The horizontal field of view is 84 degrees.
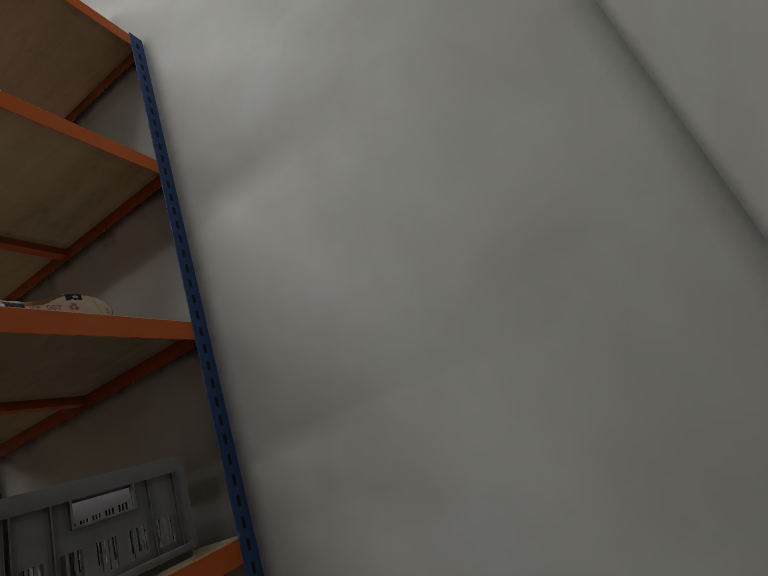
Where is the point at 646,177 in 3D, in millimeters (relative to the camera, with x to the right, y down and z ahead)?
(367, -155, 596)

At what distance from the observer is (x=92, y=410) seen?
1060mm

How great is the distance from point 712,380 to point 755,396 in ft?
0.144

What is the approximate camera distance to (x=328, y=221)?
82.5 cm

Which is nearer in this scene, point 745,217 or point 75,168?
point 745,217

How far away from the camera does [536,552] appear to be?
23.27 inches

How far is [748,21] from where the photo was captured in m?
0.376

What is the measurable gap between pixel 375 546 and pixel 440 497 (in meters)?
0.144

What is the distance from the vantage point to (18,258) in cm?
116.2

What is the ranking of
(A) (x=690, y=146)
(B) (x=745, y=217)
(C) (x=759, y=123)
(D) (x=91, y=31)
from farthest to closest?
(D) (x=91, y=31) > (A) (x=690, y=146) > (B) (x=745, y=217) > (C) (x=759, y=123)

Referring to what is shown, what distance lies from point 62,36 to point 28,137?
17.40 inches

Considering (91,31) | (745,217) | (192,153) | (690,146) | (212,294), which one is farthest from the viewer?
(91,31)

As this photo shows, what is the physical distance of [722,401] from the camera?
525 millimetres

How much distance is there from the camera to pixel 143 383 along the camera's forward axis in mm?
992

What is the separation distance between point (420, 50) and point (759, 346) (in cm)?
69.6

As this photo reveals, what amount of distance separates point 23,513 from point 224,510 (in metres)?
0.348

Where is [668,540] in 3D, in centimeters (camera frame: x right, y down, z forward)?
(35.3, 31.4, 53.0)

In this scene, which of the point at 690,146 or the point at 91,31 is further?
the point at 91,31

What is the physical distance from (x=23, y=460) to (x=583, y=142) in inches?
60.77

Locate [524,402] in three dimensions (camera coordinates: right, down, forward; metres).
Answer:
(0.206, 0.168, 0.625)

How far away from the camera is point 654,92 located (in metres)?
0.607

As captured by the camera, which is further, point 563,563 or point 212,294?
point 212,294

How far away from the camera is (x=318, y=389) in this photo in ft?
2.566
